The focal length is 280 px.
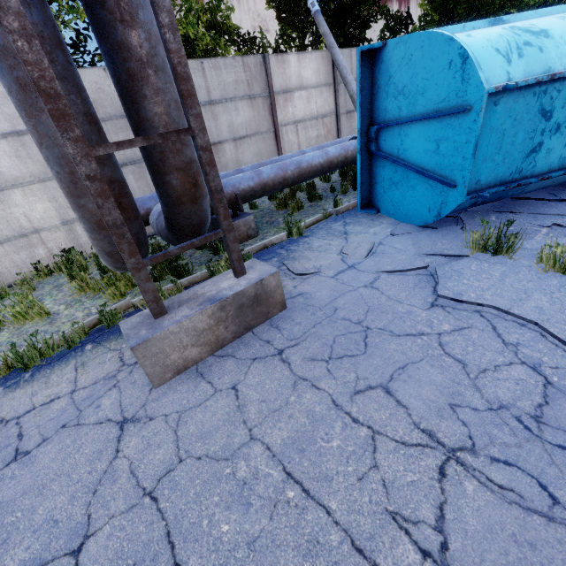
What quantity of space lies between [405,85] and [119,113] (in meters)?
6.03

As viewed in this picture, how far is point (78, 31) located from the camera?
8844 millimetres

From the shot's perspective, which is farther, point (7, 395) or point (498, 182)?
point (498, 182)

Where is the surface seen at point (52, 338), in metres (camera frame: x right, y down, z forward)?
(-3.03, 0.73, 3.72)

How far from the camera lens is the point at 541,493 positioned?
1.66 m

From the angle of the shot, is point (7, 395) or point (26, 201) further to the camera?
point (26, 201)

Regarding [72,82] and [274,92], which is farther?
[274,92]

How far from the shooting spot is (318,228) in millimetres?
6000

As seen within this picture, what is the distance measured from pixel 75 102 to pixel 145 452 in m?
3.04

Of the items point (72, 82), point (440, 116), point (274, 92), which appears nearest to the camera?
point (72, 82)

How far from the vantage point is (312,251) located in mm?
5078

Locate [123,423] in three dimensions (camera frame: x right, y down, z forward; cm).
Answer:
(-148, 130, 263)

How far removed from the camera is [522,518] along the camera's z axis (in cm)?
159

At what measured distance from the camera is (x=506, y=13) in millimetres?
19672

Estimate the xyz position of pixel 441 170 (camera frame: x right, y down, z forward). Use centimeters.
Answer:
(240, -171, 428)

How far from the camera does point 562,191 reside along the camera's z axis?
17.4 ft

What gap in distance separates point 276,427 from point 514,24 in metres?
5.96

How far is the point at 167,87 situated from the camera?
2811 mm

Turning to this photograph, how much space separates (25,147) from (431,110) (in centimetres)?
760

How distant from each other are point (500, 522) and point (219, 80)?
9.36 m

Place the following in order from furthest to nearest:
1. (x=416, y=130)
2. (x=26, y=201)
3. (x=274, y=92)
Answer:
(x=274, y=92) → (x=26, y=201) → (x=416, y=130)

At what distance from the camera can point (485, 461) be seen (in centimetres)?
185

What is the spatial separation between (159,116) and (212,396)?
9.23 ft
